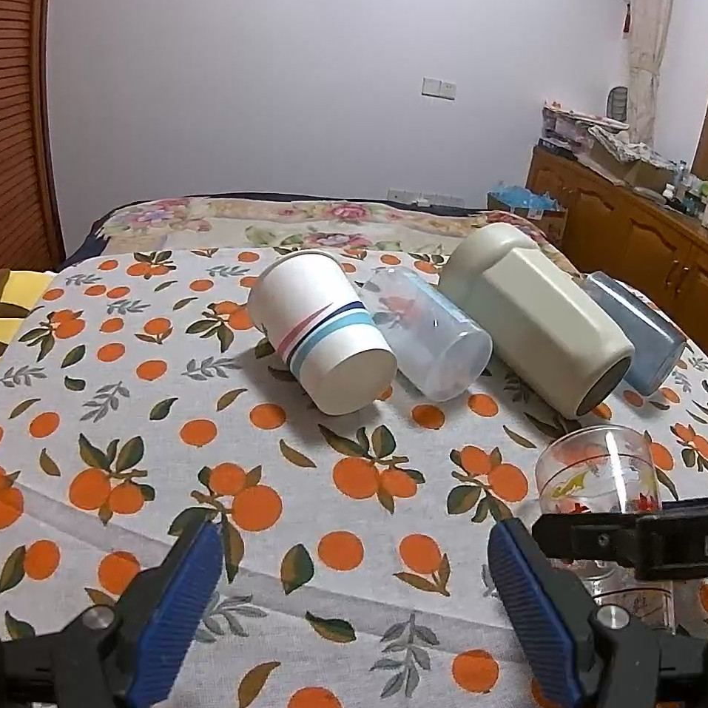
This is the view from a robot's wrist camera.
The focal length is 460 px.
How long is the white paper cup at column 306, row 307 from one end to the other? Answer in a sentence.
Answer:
The overall length of the white paper cup at column 306, row 307 works out to 10.2 cm.
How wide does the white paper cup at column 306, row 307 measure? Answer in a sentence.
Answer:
The width of the white paper cup at column 306, row 307 is 5.4 cm.
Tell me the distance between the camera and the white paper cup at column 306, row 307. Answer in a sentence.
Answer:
Measured from the camera, the white paper cup at column 306, row 307 is 24.7 cm away.
